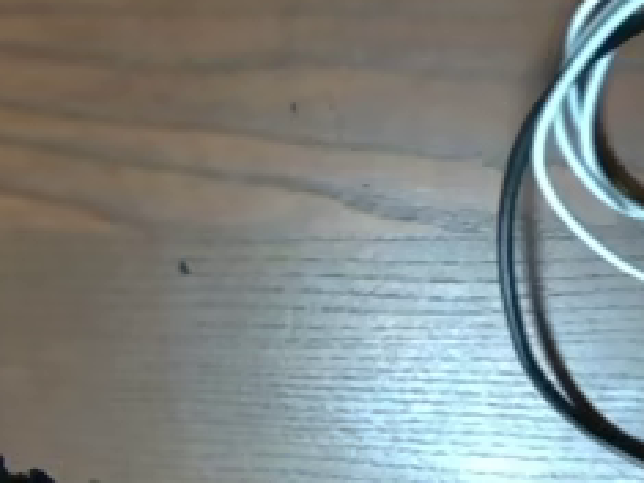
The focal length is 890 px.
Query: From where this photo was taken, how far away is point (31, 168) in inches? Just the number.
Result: 12
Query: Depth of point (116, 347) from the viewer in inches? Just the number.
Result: 13
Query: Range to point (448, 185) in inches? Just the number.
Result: 10
